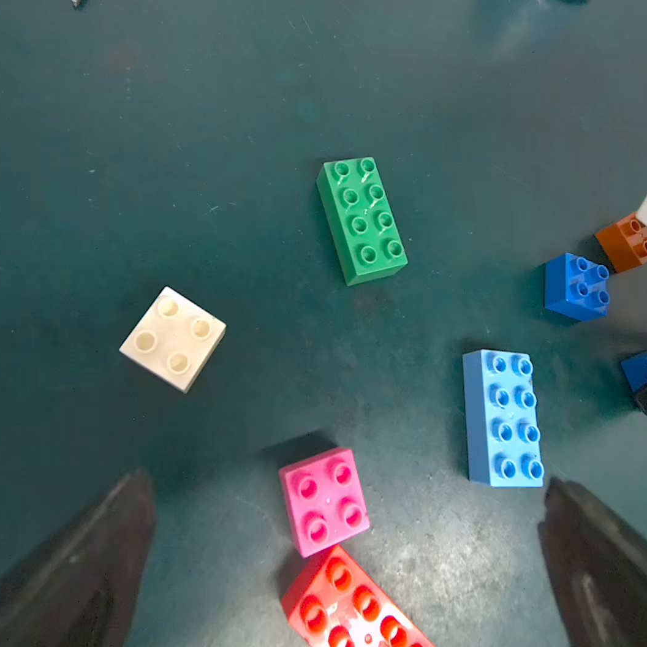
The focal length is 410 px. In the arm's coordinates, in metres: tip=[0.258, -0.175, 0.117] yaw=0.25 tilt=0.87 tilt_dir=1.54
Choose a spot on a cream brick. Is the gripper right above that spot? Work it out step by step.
Cream brick: at (172, 338)
Spot straight below the gripper: (285, 477)
Error right in the image ≈ -0.051 m
Error up in the image ≈ 0.052 m
Image right, in the arm's axes = (cos(yaw), sin(yaw)) = (cos(0.25), sin(0.25)) = (0.969, 0.247)
Image up, in the arm's axes = (-sin(yaw), cos(yaw)) = (-0.247, 0.969)
Move = error right · image right + error up · image up = -0.051 · (0.969, 0.247) + 0.052 · (-0.247, 0.969) = (-0.062, 0.038) m
Target = tip + move = (0.258, -0.175) + (-0.062, 0.038) = (0.196, -0.137) m
Length of the move = √((-0.062)² + 0.038²) = 0.073 m
Lined up (within 0.02 m)? 0.073 ≥ 0.02, so no
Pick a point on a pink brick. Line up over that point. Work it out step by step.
Pink brick: at (324, 500)
Spot straight below the gripper: (285, 477)
Error right in the image ≈ 0.017 m
Error up in the image ≈ -0.010 m
Image right, in the arm's axes = (cos(yaw), sin(yaw)) = (cos(0.25), sin(0.25)) = (0.969, 0.247)
Image up, in the arm's axes = (-sin(yaw), cos(yaw)) = (-0.247, 0.969)
Move = error right · image right + error up · image up = 0.017 · (0.969, 0.247) + (-0.010) · (-0.247, 0.969) = (0.019, -0.005) m
Target = tip + move = (0.258, -0.175) + (0.019, -0.005) = (0.277, -0.180) m
Length of the move = √(0.019² + (-0.005)²) = 0.01965 m
Lined up already (within 0.02 m)? 0.01965 < 0.02, so yes
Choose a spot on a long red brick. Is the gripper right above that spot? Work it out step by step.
Long red brick: at (351, 608)
Spot straight below the gripper: (285, 477)
Error right in the image ≈ 0.030 m
Error up in the image ≈ -0.047 m
Image right, in the arm's axes = (cos(yaw), sin(yaw)) = (cos(0.25), sin(0.25)) = (0.969, 0.247)
Image up, in the arm's axes = (-sin(yaw), cos(yaw)) = (-0.247, 0.969)
Move = error right · image right + error up · image up = 0.030 · (0.969, 0.247) + (-0.047) · (-0.247, 0.969) = (0.041, -0.038) m
Target = tip + move = (0.258, -0.175) + (0.041, -0.038) = (0.299, -0.213) m
Length of the move = √(0.041² + (-0.038)²) = 0.056 m
Lined up (within 0.02 m)? 0.056 ≥ 0.02, so no
